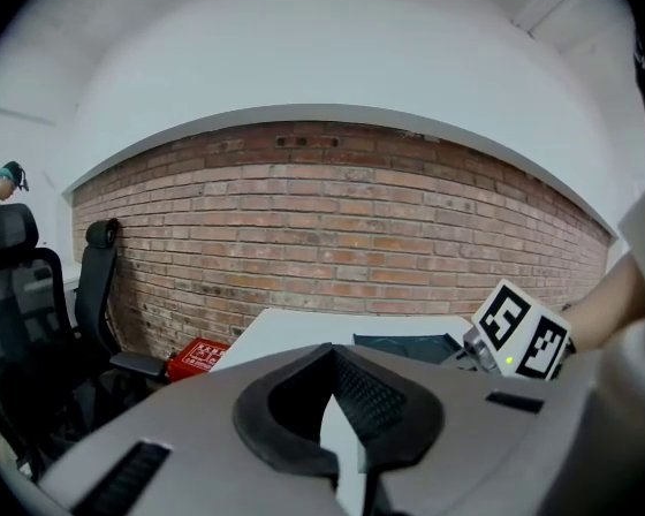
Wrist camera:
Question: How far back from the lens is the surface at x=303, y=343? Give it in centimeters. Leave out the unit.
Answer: 45.4

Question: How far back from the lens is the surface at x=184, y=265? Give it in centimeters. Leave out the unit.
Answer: 65.8

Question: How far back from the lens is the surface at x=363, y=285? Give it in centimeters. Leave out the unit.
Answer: 61.1

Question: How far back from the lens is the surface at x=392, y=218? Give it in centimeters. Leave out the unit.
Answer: 57.3

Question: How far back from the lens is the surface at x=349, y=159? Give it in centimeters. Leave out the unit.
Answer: 55.4

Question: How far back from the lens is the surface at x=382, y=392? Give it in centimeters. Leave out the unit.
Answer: 6.1

